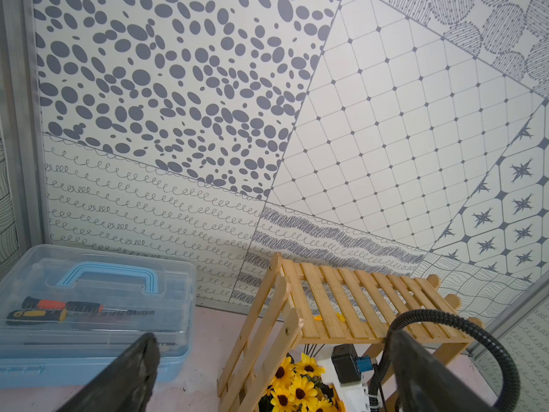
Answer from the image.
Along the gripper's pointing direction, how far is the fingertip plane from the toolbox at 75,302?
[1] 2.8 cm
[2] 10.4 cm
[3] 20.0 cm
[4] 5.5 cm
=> 3
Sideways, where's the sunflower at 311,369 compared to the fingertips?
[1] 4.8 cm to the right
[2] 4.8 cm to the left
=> 1
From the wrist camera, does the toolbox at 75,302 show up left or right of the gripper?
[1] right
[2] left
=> 2
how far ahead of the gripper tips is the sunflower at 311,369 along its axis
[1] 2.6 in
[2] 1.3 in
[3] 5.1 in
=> 3
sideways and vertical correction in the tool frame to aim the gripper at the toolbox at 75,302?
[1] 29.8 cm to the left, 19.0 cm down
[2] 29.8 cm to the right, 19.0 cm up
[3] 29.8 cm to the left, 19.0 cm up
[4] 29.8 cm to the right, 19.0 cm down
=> 1
